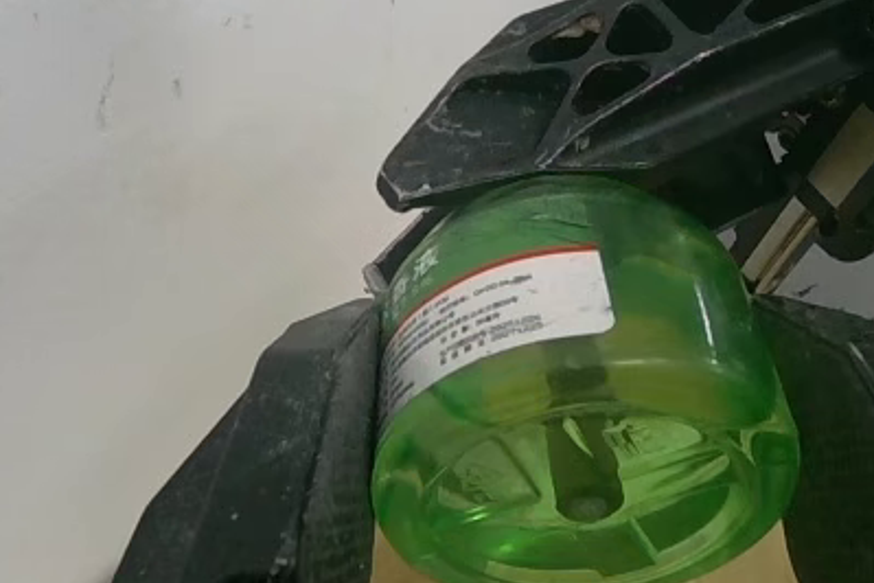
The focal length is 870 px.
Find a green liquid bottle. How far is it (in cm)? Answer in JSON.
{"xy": [577, 391], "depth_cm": 7.4}
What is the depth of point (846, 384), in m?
0.07
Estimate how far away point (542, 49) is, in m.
0.10
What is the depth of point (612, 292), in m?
0.08
